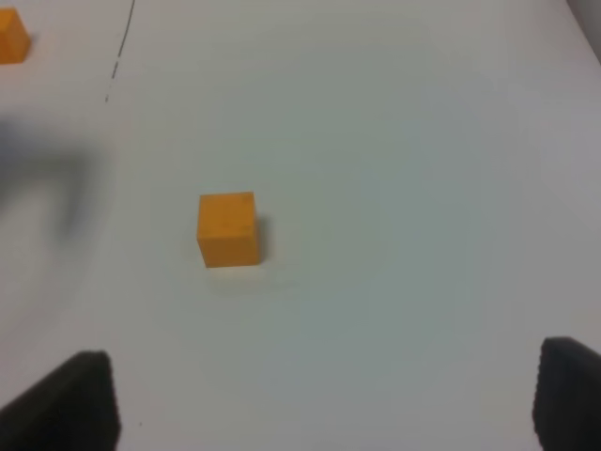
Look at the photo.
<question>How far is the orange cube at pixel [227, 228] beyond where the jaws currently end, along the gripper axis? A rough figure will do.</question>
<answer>Counting only the direction the gripper points, the orange cube at pixel [227, 228] is ahead of the jaw tips by 25 centimeters.</answer>
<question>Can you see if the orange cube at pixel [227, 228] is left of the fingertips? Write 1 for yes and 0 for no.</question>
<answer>1</answer>
